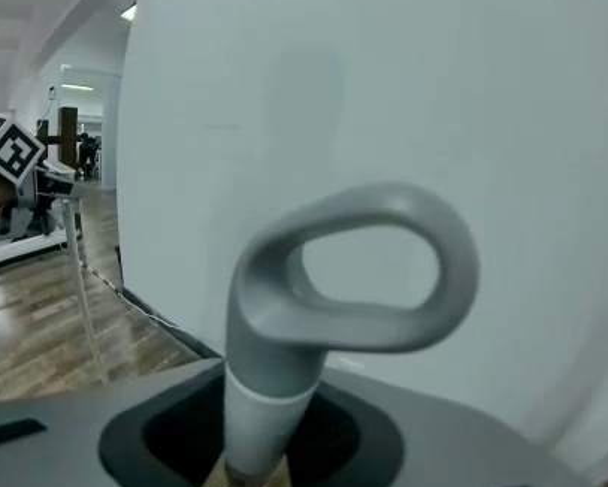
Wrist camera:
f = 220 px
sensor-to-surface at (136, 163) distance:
81 cm
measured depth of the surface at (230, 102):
61 cm
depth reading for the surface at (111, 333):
87 cm
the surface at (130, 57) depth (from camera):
67 cm
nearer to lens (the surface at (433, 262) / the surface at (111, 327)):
The surface at (433, 262)
